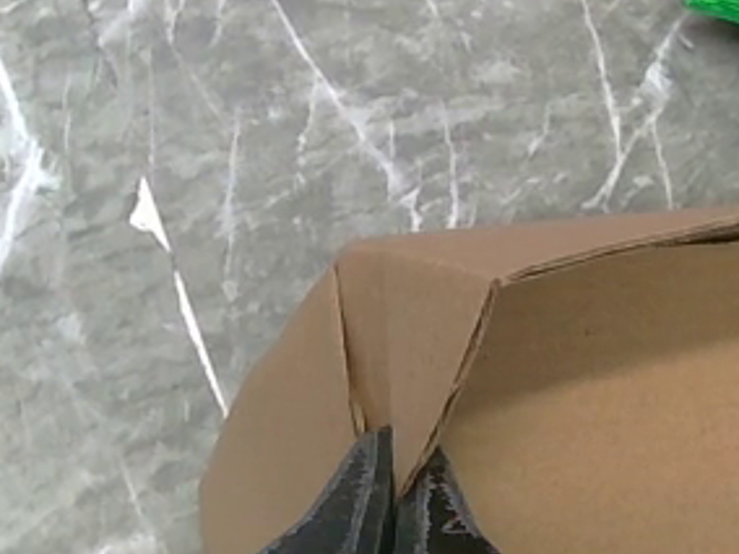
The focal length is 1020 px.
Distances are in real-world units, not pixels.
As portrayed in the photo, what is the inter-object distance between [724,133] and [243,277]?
231 millimetres

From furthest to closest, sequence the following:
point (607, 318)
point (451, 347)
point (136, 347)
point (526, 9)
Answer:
point (526, 9) → point (136, 347) → point (607, 318) → point (451, 347)

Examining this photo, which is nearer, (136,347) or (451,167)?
(136,347)

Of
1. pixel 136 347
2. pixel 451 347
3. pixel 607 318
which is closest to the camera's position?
pixel 451 347

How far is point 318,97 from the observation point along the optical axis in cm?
39.9

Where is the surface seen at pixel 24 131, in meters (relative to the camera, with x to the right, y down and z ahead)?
(-0.117, -0.049, 0.362)

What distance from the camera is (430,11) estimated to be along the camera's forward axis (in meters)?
0.432

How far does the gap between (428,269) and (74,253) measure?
0.231 metres

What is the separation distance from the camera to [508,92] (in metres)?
0.426

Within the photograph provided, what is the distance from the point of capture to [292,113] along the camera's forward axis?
394 mm

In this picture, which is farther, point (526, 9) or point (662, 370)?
point (526, 9)

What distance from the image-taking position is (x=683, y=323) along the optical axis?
0.191m

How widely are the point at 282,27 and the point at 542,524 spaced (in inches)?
11.08

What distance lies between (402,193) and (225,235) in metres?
0.071

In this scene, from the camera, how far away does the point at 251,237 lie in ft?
1.207

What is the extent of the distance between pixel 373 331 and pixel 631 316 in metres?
0.056

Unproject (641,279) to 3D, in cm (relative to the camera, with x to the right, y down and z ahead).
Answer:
(5.2, 0.1, 19.1)

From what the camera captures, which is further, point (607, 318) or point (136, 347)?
point (136, 347)

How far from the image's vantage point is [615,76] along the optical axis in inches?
17.55

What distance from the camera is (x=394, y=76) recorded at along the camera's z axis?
16.27 inches

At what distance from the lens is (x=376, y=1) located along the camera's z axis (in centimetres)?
42.6

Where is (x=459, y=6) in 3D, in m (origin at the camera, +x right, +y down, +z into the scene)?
(0.039, -0.114, 0.438)

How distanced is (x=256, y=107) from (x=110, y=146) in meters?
0.056
